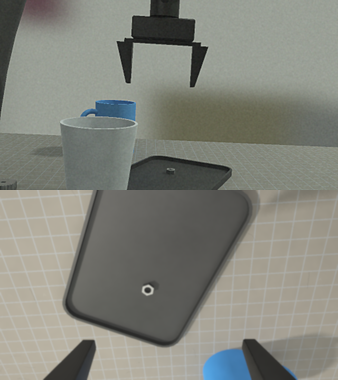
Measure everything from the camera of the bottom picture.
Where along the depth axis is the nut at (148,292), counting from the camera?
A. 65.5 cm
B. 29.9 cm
B.
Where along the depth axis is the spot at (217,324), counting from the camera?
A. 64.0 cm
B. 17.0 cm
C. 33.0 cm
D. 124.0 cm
C.
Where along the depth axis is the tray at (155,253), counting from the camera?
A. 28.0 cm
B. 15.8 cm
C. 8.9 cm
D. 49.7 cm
A.
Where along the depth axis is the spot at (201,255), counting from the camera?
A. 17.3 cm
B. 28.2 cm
B.
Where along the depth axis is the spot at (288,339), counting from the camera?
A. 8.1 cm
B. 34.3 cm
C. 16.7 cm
B.
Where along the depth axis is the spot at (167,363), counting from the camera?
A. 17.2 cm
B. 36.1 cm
B.
